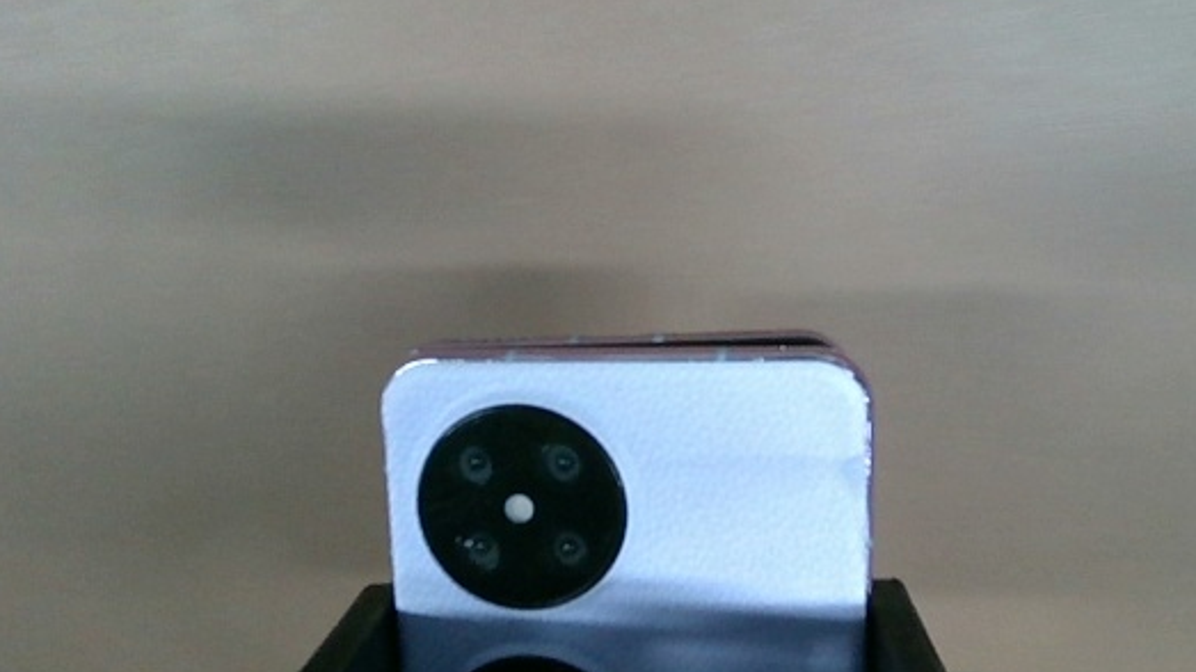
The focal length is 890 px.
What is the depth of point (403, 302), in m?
0.24
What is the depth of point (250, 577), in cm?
25.7
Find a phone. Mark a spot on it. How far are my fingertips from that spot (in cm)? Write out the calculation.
Where the fingertips would meet: pixel (635, 606), depth ≈ 16.4 cm
Phone: pixel (630, 520), depth ≈ 12.6 cm
Forward = object depth − fingertip depth = 12.6 − 16.4 = -3.8 cm
Right of the fingertips ≈ 0.2 cm
Down from the fingertips ≈ -2.6 cm
Total distance = √(forward² + right² + down²) = √((-3.8)² + 0.2² + (-2.6)²) = 4.6 cm
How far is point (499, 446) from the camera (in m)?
0.13
